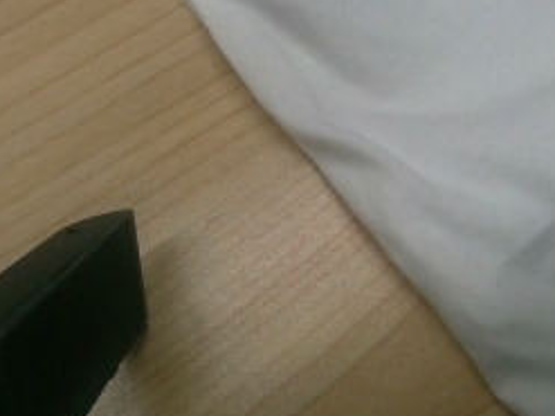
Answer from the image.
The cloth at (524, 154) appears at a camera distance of 103 millimeters.
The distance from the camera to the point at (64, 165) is 114 millimeters.
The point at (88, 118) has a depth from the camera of 117 millimeters.
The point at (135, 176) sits 111 millimeters from the camera.
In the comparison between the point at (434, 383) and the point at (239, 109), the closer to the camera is the point at (434, 383).
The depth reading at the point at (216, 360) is 97 millimeters.
